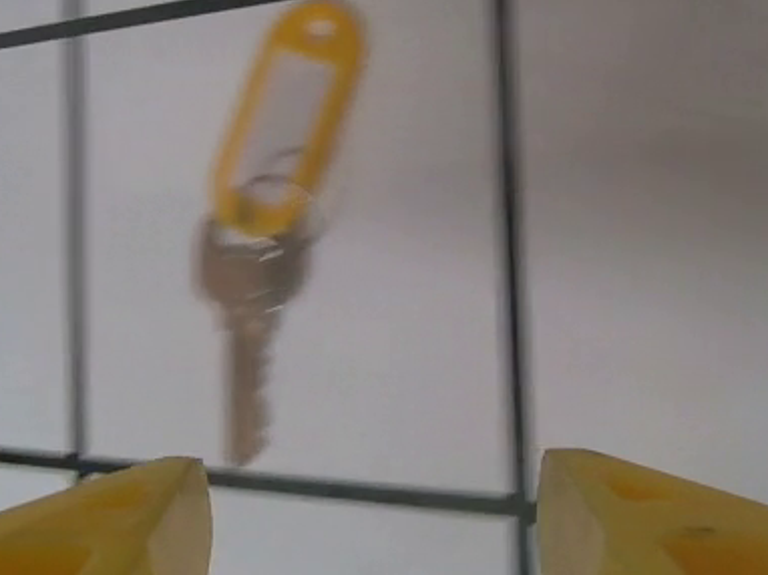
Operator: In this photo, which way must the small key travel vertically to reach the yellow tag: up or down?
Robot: up
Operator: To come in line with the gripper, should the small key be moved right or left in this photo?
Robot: right
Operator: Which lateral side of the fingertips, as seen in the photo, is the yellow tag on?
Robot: left
